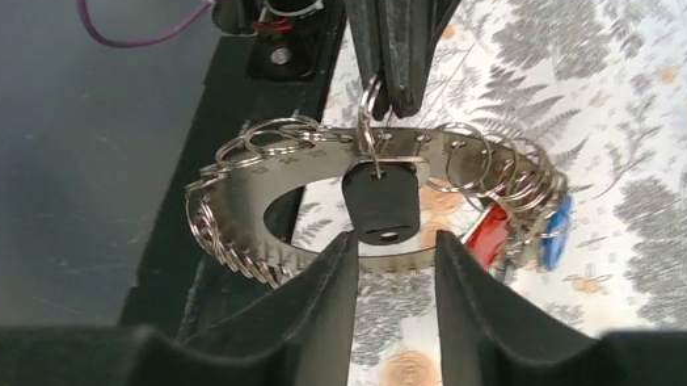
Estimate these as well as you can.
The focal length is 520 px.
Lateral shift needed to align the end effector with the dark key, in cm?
0.4 cm left
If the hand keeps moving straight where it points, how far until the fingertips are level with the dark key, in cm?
1.2 cm
